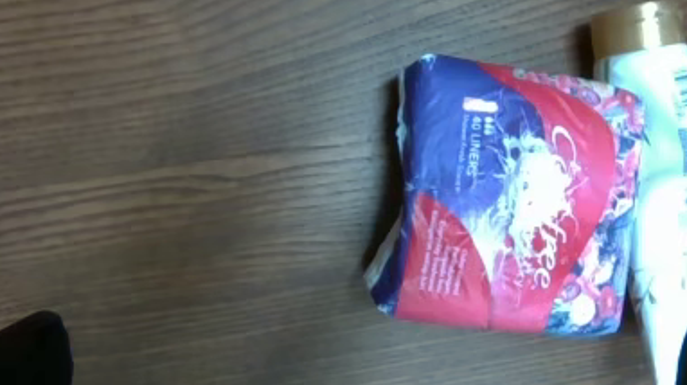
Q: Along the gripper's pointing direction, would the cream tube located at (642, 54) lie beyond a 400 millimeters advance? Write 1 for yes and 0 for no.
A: 0
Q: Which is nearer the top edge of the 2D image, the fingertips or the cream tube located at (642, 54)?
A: The cream tube located at (642, 54) is closer to the top edge than the fingertips.
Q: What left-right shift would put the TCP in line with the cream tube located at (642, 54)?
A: Maybe 14.8 centimeters to the right.
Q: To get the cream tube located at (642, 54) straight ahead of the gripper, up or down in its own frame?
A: The gripper should go down.
